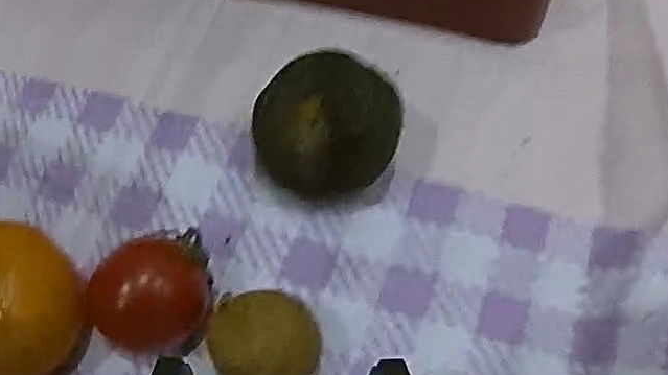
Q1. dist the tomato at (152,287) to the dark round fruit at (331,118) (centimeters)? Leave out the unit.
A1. 5.9

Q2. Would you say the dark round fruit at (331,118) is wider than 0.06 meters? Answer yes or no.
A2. No

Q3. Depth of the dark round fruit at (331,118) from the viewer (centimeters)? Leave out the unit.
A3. 15.5

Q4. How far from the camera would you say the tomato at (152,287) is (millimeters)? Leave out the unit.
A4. 143

